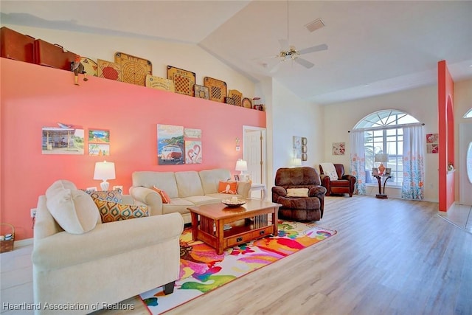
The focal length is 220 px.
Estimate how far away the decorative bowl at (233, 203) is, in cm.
322.5
